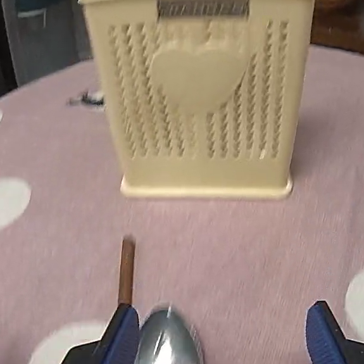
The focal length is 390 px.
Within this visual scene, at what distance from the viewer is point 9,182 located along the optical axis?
0.34 meters

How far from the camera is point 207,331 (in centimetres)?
20.2

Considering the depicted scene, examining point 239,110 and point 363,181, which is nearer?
point 239,110

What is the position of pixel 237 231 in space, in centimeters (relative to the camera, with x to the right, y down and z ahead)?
(3.8, 3.4, 26.2)

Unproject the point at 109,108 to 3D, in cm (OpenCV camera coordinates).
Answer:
(-5.0, -5.0, 26.0)

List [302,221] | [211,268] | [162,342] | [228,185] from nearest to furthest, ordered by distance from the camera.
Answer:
[162,342] → [211,268] → [302,221] → [228,185]

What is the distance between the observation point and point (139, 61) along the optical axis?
23.2 centimetres

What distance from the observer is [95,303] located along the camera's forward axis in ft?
0.73

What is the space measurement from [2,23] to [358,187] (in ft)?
2.72

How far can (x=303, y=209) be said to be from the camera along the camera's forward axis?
10.83 inches

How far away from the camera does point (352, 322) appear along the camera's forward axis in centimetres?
19.5

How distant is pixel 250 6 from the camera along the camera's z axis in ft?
0.67

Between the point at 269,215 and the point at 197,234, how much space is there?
5.4cm

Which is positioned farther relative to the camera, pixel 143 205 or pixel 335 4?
pixel 335 4

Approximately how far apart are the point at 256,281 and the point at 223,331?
0.133 ft

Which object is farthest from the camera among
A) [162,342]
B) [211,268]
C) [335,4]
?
[335,4]

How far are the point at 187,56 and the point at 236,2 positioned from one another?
0.04 meters

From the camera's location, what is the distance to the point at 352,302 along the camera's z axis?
0.674 ft

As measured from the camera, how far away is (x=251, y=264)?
0.24 m

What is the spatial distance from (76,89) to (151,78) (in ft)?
0.95

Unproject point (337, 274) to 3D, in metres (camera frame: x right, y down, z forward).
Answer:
(0.096, 0.057, 0.223)

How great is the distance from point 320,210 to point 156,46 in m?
0.16

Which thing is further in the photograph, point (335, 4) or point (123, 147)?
point (335, 4)
